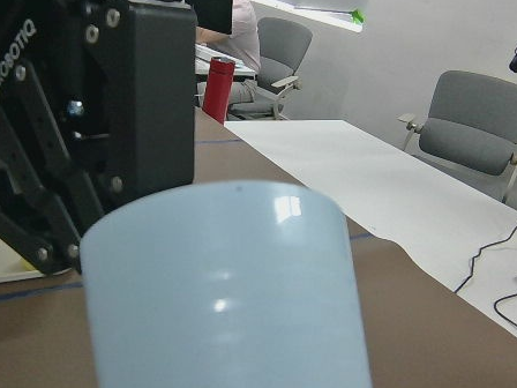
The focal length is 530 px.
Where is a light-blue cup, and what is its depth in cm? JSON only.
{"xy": [226, 329], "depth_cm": 12.3}
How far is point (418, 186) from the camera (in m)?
1.40
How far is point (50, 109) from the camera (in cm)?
19.1
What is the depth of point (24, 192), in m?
0.21
